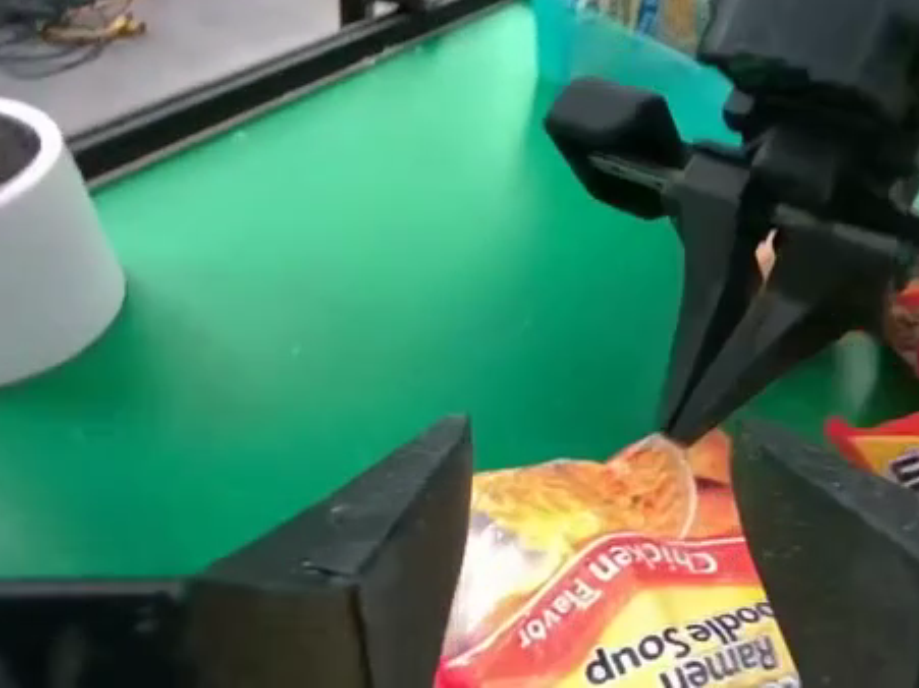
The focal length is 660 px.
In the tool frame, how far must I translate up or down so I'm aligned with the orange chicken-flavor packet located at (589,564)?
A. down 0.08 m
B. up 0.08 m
A. down 0.08 m
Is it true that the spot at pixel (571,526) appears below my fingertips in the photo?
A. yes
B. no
A. yes
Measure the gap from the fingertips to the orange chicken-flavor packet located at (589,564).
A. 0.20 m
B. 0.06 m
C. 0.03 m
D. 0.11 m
D. 0.11 m
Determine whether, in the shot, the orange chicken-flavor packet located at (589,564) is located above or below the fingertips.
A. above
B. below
B. below
